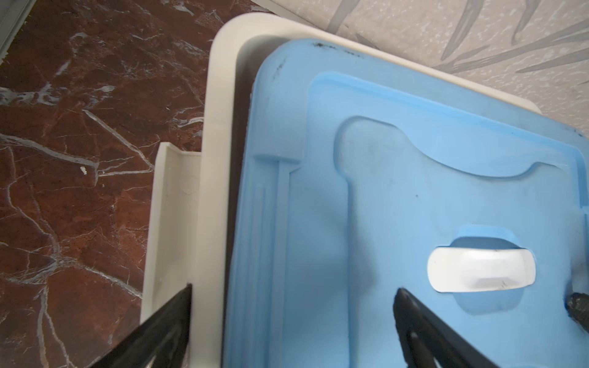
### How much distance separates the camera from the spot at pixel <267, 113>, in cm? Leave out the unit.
10.1

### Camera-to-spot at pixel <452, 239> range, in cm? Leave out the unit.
13.7

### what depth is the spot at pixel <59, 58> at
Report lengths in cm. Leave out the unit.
22.6

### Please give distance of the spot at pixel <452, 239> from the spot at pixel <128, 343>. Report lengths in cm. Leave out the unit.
17.4

